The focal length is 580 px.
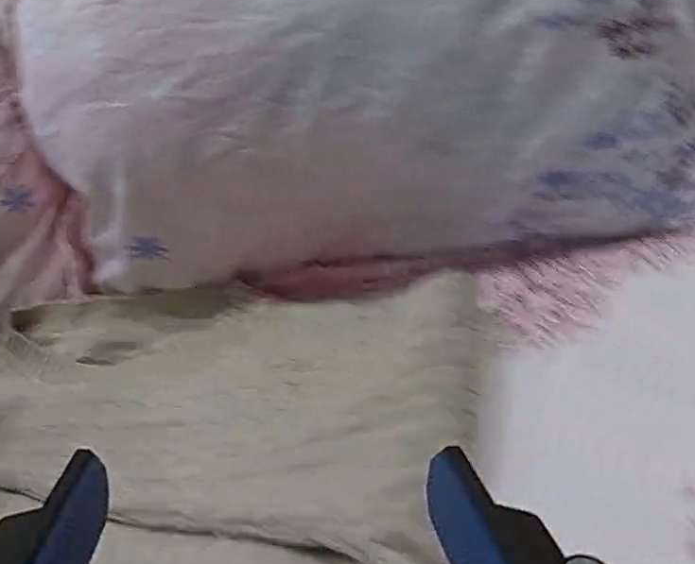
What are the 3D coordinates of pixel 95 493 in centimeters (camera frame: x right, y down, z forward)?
(-5.0, 4.3, 10.4)

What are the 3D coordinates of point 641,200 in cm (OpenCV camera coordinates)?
(16.1, -4.5, 28.5)

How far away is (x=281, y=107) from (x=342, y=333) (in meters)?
0.12

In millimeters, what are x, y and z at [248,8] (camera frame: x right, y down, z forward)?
(-43, -130, 251)

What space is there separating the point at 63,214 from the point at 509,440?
1.053 feet

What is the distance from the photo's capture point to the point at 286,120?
0.913ft

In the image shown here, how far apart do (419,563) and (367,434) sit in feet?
0.23

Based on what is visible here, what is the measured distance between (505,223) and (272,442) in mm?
165

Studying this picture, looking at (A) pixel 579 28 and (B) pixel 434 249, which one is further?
(B) pixel 434 249

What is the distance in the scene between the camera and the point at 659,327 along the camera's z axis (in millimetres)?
254

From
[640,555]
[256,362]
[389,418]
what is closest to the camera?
[640,555]

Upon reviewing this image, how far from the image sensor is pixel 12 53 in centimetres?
31.5

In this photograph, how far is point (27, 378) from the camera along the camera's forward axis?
1.214 feet

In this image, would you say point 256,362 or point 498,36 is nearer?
point 498,36

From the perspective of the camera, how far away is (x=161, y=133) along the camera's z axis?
0.938ft

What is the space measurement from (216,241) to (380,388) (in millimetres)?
128

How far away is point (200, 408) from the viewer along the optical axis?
30.3 centimetres

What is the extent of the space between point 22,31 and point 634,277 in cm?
37.4

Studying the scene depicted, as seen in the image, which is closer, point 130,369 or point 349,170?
point 349,170

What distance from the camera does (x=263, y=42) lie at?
0.26 meters

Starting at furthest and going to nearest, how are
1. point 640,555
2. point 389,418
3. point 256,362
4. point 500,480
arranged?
1. point 256,362
2. point 389,418
3. point 500,480
4. point 640,555

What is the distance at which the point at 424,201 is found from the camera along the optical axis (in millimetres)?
302

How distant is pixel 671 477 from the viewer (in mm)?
195
